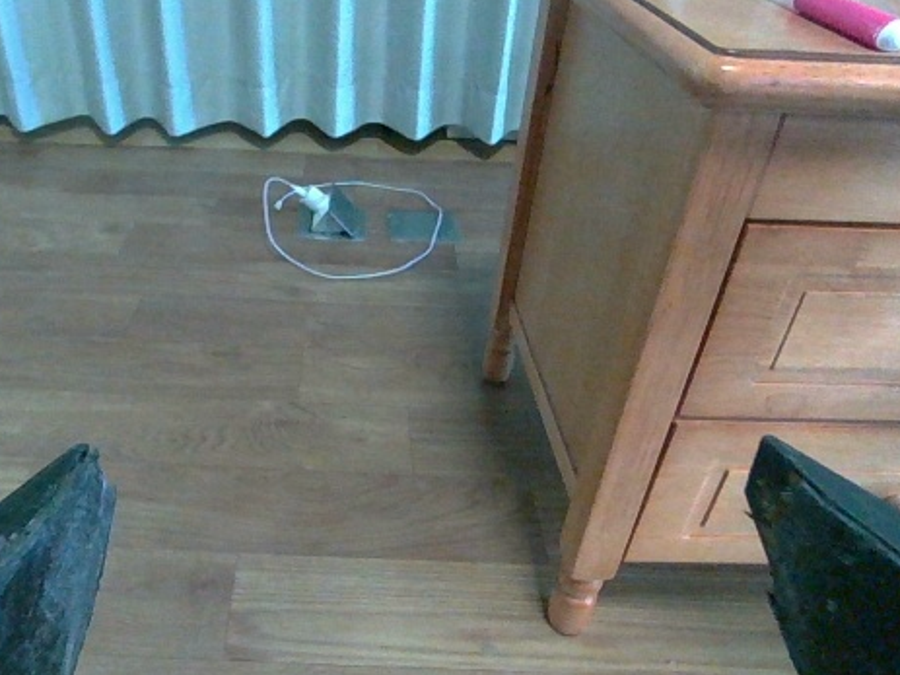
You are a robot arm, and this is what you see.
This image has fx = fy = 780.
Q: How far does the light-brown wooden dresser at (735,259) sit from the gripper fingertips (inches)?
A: About 16.6in.
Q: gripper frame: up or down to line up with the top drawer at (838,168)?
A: Down.
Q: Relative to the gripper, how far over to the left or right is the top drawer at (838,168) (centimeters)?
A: Right: 26.2cm.
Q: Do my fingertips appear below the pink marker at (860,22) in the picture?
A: Yes.
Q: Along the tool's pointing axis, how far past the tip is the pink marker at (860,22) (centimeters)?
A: About 34.8cm.
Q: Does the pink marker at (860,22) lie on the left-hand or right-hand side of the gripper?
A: Right.
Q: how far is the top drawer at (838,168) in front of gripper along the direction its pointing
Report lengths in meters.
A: About 0.328m.
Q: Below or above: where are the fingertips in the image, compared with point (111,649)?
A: Above.
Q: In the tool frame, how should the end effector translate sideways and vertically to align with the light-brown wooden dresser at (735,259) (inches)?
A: Right: 8.8in, down: 5.0in.
